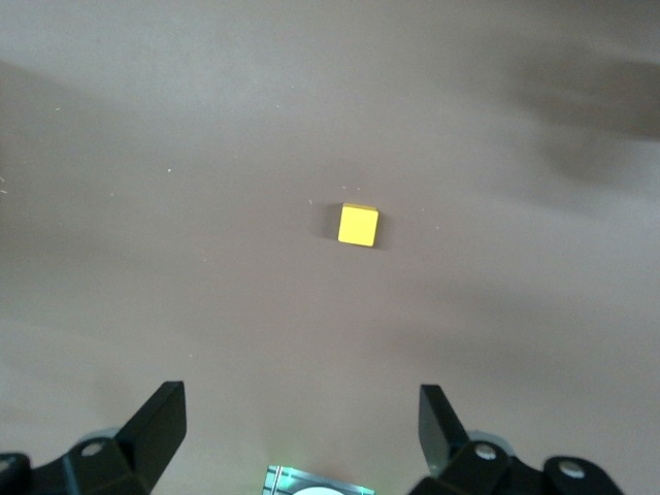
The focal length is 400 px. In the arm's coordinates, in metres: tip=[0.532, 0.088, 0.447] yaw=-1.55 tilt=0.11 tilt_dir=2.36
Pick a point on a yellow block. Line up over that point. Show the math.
Yellow block: pixel (358, 222)
Where the gripper would land: (345, 235)
Offset right in the picture ≈ 0.018 m
Offset up in the picture ≈ 0.019 m
Picture right, in the arm's axes = (cos(yaw), sin(yaw)) = (cos(-1.55), sin(-1.55)) = (0.021, -1.000)
Picture up, in the arm's axes = (-sin(yaw), cos(yaw)) = (1.000, 0.021)
Move = offset right × picture right + offset up × picture up = 0.018 × (0.021, -1.000) + 0.019 × (1.000, 0.021) = (0.019, -0.018) m
Target = tip + move = (0.532, 0.088) + (0.019, -0.018) = (0.551, 0.070) m
Distance to move = √(0.019² + (-0.018)²) = 0.026 m
Lined up to begin with (within 0.02 m)? 0.026 ≥ 0.02, so no
